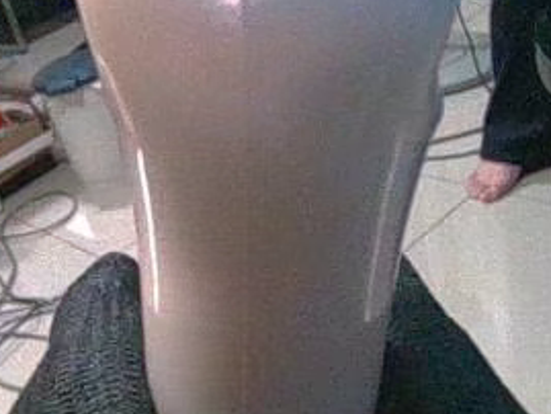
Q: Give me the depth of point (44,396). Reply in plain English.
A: I'd estimate 2.5 in.
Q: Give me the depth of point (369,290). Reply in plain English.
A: I'd estimate 2.4 in.
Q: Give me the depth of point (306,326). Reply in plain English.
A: I'd estimate 2.3 in.
